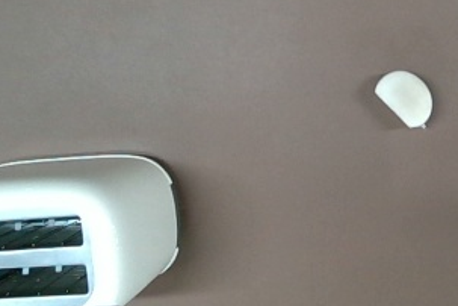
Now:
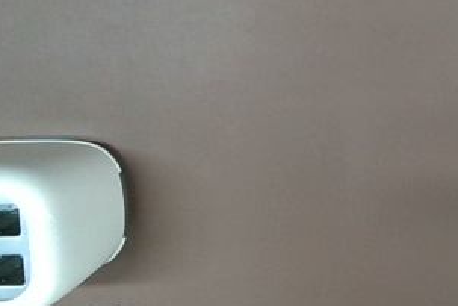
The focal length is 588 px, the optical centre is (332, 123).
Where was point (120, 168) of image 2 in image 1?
[171, 180]
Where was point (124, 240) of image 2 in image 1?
[177, 250]
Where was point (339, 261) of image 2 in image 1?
[388, 264]
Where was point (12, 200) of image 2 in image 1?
[74, 212]
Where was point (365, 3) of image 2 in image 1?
[403, 7]
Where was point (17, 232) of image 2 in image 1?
[80, 242]
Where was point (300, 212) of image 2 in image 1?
[347, 217]
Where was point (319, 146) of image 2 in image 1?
[364, 150]
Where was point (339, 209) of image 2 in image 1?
[386, 212]
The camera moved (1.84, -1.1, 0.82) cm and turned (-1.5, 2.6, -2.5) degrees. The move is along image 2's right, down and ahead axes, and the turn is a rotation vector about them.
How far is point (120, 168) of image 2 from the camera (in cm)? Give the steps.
In image 1: (171, 180)
Lens distortion: small
With the camera's turn undone = (171, 180) rotated by (1.5, -2.6, 2.5) degrees = (140, 157)
Parallax in x = 140 - 120 = 20 px
Pixels from centre = 140 - 332 = -192 px
Depth = (focal length × move right - pixels from centre × move ahead) / parallax = (588 × 1.84 - (-192) × 0.82) / 20 = (1081.92 - (-157.44)) / 20 = 1239.36 / 20 = 62.0 cm
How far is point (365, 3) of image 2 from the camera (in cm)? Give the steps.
In image 1: (403, 7)
Lens distortion: small
With the camera's turn undone = (403, 7) rotated by (1.5, -2.6, 2.5) degrees = (382, -6)
Parallax in x = 382 - 365 = 17 px
Pixels from centre = 382 - 332 = 50 px
Depth = (focal length × move right - pixels from centre × move ahead) / parallax = (588 × 1.84 - 50 × 0.82) / 17 = (1081.92 - 41) / 17 = 1040.92 / 17 = 61.2 cm
